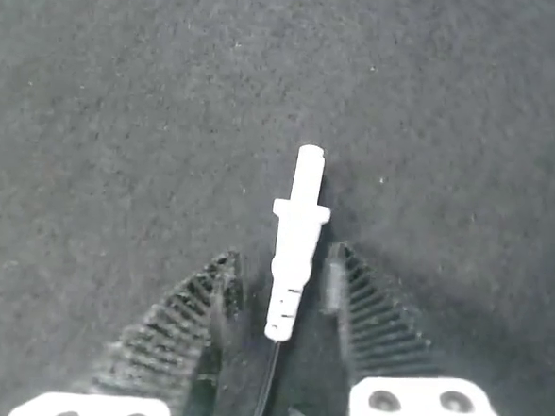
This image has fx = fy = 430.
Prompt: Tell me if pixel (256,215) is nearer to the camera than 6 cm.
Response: No

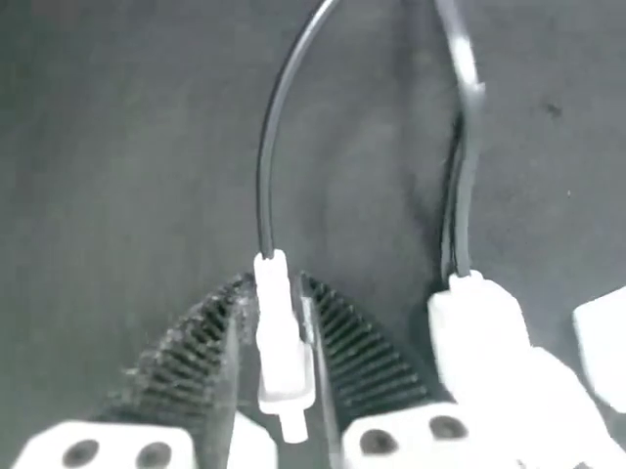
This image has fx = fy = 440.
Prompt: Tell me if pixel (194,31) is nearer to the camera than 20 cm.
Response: Yes

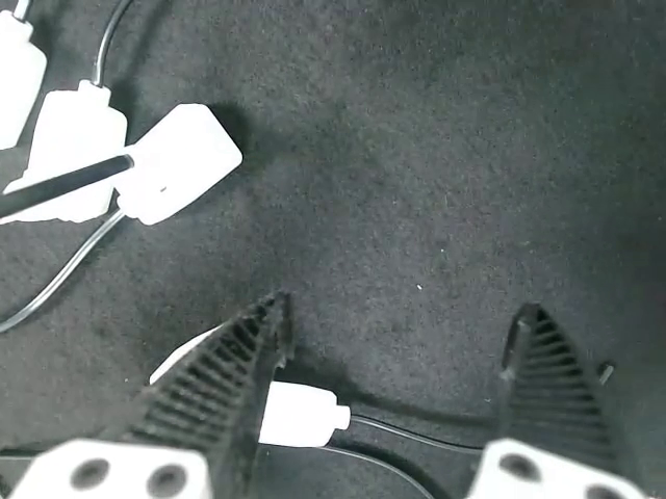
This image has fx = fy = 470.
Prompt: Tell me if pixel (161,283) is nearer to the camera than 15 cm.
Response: No

